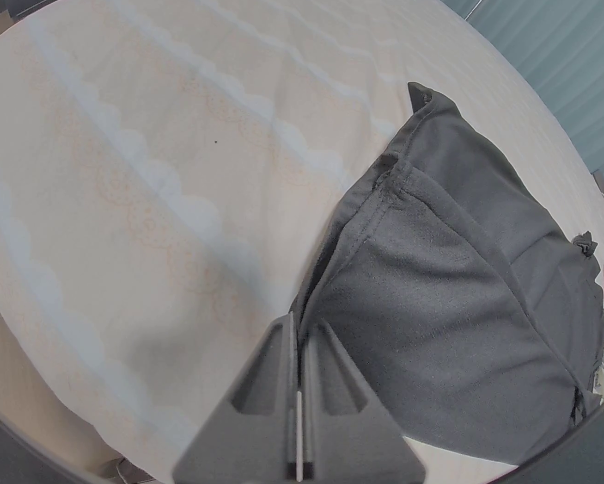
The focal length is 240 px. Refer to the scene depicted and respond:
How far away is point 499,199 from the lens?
18.8cm

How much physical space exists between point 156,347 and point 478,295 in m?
0.181

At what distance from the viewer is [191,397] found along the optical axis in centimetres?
9.1

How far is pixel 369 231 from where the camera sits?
0.420 ft

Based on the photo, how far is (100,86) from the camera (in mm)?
103

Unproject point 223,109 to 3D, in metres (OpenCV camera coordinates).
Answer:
(-0.049, -0.080, 0.129)

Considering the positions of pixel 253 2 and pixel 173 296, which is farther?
pixel 253 2

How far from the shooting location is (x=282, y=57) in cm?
16.2

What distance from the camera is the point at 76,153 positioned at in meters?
0.092

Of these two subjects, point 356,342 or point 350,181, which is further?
point 350,181

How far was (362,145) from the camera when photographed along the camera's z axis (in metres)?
0.158

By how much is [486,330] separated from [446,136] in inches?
5.88

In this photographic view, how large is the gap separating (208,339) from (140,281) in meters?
0.039

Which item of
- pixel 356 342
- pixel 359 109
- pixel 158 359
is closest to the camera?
pixel 158 359

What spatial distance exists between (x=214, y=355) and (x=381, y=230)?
104 mm

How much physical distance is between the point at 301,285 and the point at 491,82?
1.941 ft

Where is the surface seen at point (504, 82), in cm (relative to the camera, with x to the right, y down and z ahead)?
(54.1, -38.8, 42.3)

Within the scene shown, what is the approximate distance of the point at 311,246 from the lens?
0.413 feet

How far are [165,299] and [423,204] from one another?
0.149 meters

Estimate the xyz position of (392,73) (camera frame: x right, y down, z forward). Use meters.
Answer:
(0.099, -0.175, 0.207)

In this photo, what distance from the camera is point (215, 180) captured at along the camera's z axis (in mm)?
117

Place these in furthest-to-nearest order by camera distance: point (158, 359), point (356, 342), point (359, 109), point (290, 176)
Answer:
point (359, 109)
point (290, 176)
point (356, 342)
point (158, 359)
